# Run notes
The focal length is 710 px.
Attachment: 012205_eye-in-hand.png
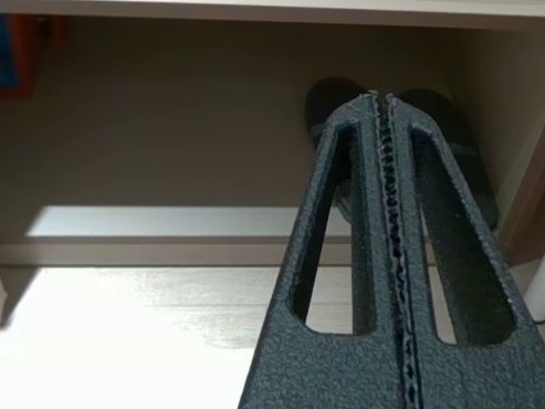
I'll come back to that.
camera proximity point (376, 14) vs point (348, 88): Point (376, 14).
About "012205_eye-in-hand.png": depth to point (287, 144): 106.0 cm.
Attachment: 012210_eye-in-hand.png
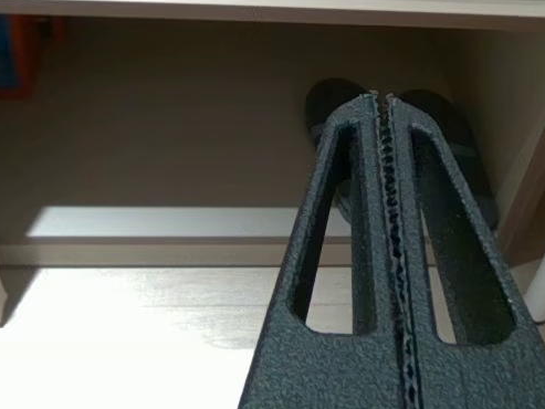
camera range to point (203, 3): 67.5 cm.
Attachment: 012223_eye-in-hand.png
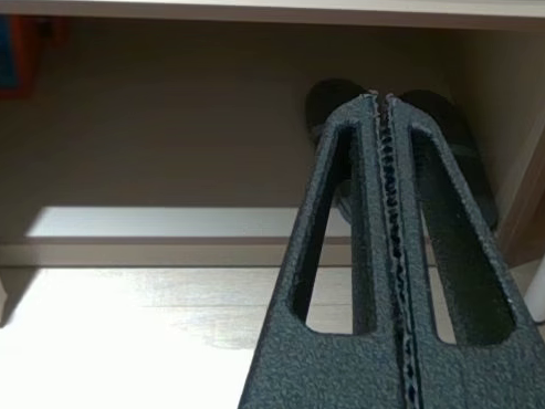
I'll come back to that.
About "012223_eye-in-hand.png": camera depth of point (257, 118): 109.1 cm.
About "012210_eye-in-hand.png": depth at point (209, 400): 86.8 cm.
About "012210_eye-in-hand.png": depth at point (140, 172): 101.9 cm.
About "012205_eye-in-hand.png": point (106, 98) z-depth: 110.4 cm.
